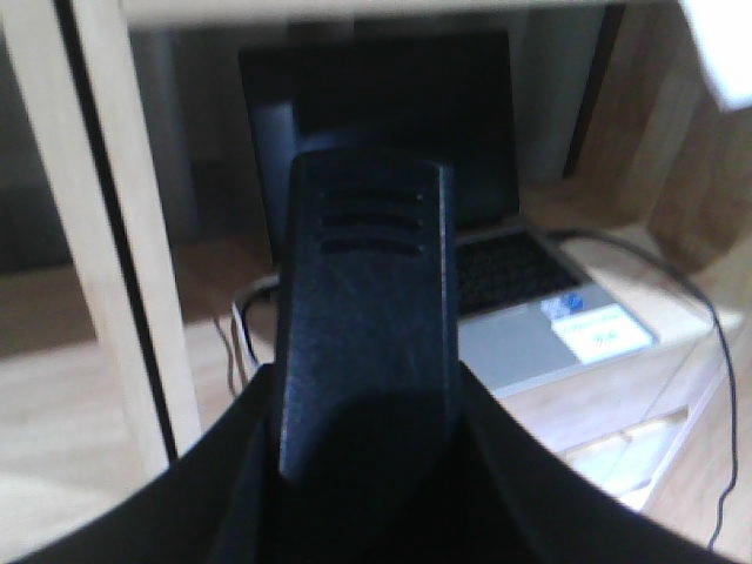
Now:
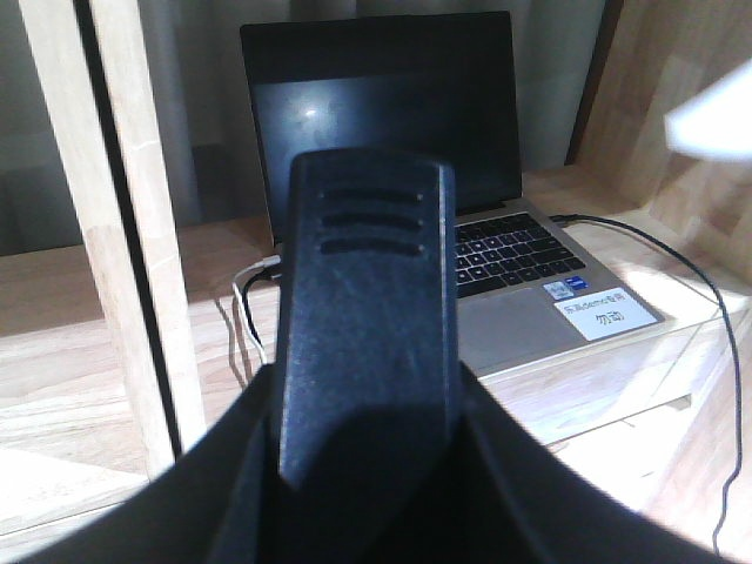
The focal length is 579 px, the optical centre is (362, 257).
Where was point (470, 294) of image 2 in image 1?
[468, 315]
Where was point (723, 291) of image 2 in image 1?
[719, 309]
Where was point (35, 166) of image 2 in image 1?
[35, 185]
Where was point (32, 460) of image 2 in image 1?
[33, 486]
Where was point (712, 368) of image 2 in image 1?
[708, 382]
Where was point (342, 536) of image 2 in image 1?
moved
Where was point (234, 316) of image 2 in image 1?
[233, 338]
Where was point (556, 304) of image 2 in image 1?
[553, 324]
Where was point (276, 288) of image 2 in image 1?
[275, 308]
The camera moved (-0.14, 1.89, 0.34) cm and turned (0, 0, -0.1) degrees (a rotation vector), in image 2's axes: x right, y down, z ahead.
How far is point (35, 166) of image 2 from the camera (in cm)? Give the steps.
Match in image 1: (35, 185)
Lens distortion: small
Corrected for the turn = (35, 185) rotated by (0, 0, 0.1) degrees = (35, 184)
Disparity in y = 184 - 166 = 18 px
Pixels from centre = 184 - 257 = -73 px
Depth = (focal length * move down - pixels from centre * move ahead) / disparity = (579 * 1.89 - (-73) * 0.34) / 18 = (1094.31 - (-24.82)) / 18 = 1119.13 / 18 = 62.2 cm
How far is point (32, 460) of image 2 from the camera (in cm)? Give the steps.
Match in image 1: (33, 486)
Lens distortion: small
Corrected for the turn = (33, 486) rotated by (0, 0, 0.1) degrees = (33, 485)
Disparity in y = 485 - 460 = 25 px
Pixels from centre = 485 - 257 = 228 px
Depth = (focal length * move down - pixels from centre * move ahead) / disparity = (579 * 1.89 - 228 * 0.34) / 25 = (1094.31 - 77.52) / 25 = 1016.79 / 25 = 40.7 cm
